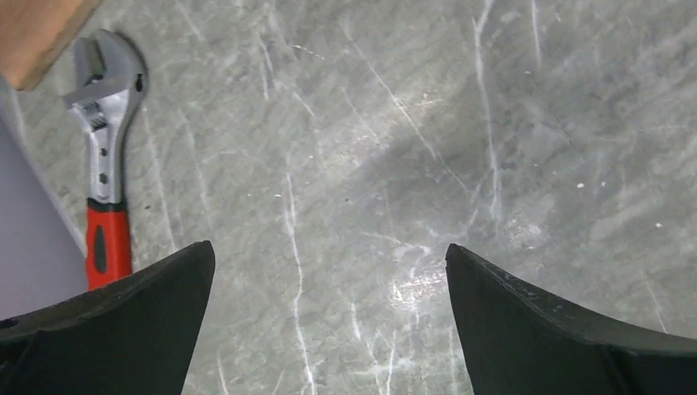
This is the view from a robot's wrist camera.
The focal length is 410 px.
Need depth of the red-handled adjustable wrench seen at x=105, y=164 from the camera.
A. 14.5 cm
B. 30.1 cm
B.

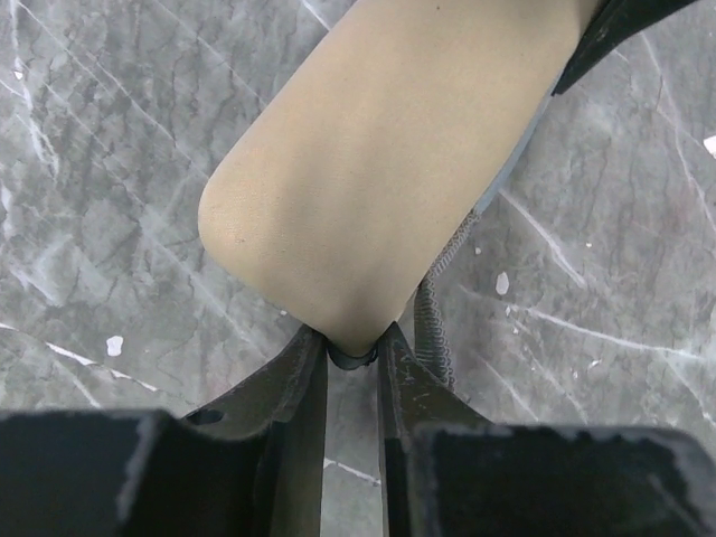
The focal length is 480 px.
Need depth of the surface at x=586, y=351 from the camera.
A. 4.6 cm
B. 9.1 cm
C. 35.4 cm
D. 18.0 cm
D.

